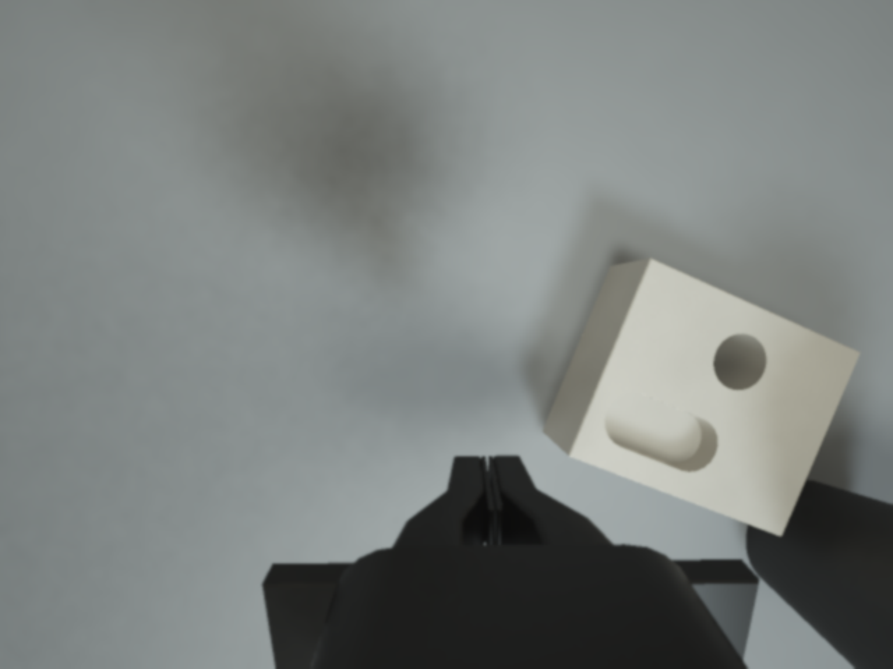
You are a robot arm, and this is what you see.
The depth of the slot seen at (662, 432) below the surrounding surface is 1 cm.
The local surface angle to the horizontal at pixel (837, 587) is 83°.
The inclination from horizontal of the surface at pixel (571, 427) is 90°.
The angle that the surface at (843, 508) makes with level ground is 83°.
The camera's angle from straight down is 7°.
